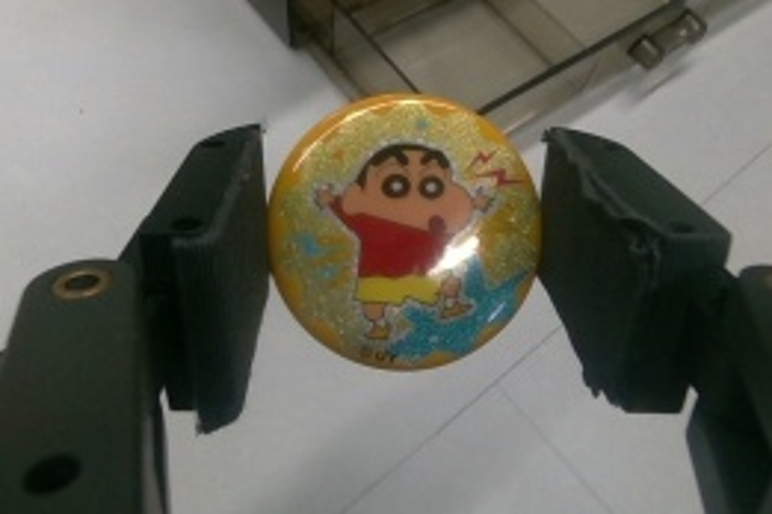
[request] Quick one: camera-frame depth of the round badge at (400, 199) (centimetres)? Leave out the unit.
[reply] 10.4
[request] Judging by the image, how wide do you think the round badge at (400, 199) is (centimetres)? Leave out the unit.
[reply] 4.5
